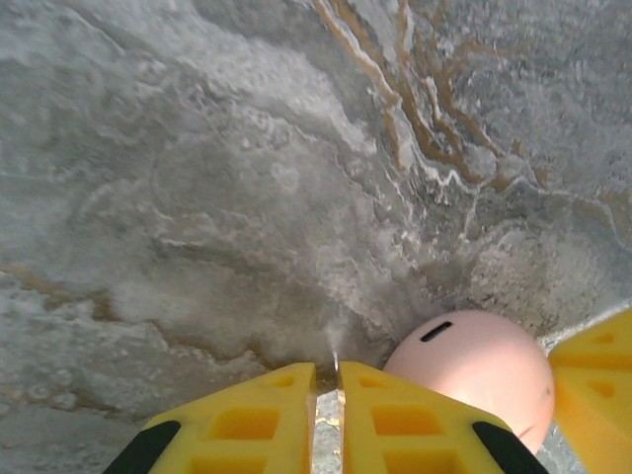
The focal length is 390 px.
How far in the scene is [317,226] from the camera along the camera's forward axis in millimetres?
86

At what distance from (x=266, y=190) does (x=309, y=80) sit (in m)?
0.024

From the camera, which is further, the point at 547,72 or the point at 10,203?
the point at 547,72

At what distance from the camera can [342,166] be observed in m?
0.085

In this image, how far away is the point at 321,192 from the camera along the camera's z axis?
8.5 centimetres

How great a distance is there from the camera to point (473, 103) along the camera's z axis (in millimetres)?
95

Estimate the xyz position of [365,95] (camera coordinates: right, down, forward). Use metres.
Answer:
(0.010, -0.031, 0.084)

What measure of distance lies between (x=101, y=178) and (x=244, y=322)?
4.0 centimetres

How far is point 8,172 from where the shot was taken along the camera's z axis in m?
0.063

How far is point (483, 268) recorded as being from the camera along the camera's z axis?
0.353ft

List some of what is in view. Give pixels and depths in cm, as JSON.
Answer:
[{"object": "dome", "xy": [435, 330], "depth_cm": 9.6}]

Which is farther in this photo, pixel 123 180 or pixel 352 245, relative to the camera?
pixel 352 245

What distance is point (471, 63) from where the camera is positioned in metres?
0.092

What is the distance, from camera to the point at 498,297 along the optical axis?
11.2 cm

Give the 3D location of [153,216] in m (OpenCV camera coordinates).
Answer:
(-0.032, -0.004, 0.073)

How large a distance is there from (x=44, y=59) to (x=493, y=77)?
94mm

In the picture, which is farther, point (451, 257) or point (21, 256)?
point (451, 257)

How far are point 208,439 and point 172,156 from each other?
0.050 m
